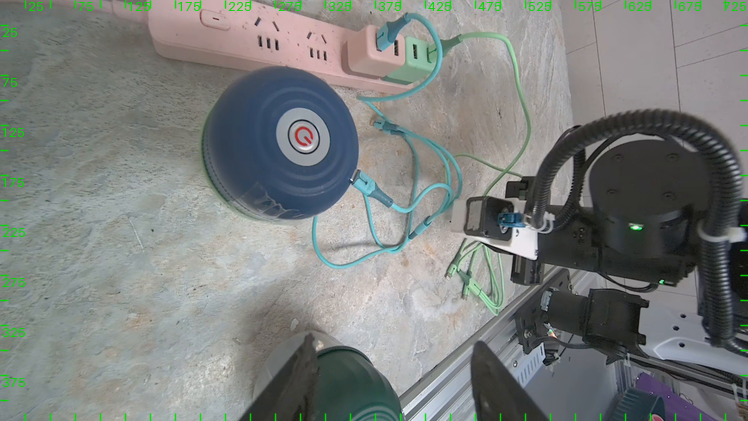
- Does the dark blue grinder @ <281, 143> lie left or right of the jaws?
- left
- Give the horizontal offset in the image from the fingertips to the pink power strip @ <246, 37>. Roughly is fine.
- left by 4 in
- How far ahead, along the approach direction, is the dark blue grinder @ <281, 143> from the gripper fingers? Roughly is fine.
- about 3 in
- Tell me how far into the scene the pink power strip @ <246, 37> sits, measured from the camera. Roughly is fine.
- about 8 in
